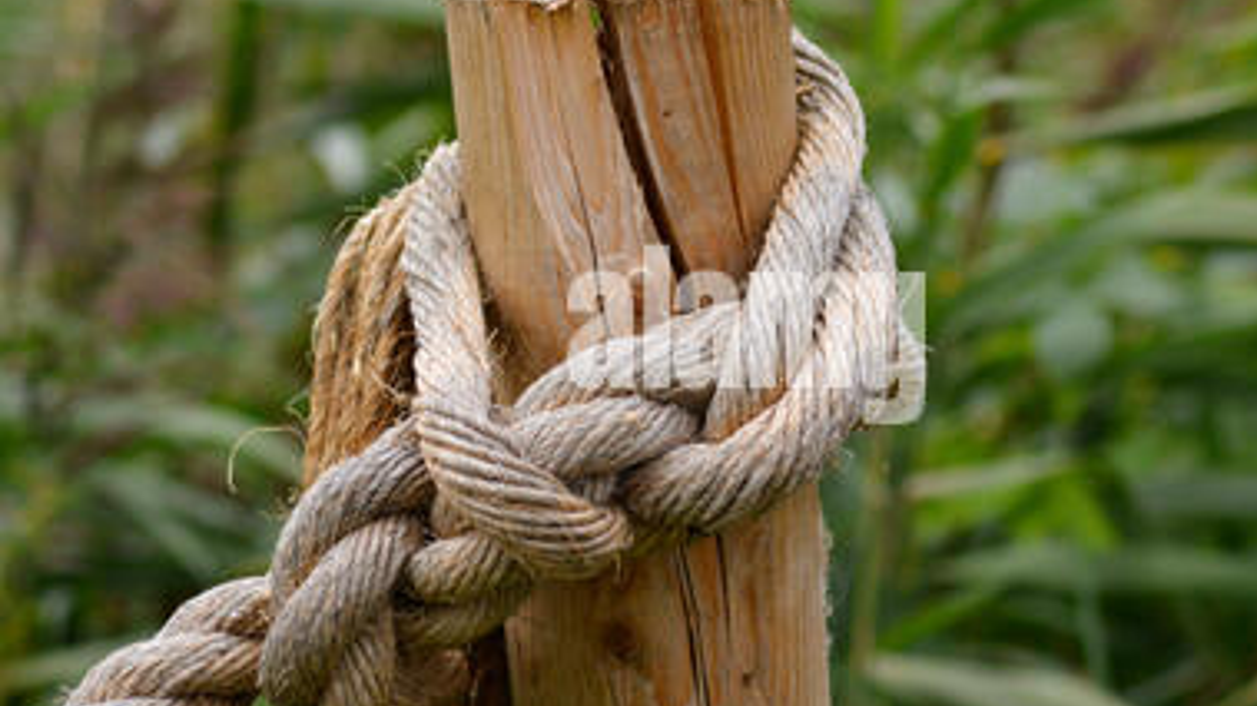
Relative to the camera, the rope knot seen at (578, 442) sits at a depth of 60.5 centimeters.
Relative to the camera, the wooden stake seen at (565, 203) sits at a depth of 63.6 centimeters.
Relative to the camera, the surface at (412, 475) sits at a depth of 62.5 centimeters.
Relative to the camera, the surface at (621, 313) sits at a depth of 63.6 centimeters.
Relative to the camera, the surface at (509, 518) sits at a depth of 59.9 centimeters.
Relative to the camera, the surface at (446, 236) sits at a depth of 64.8 centimeters.
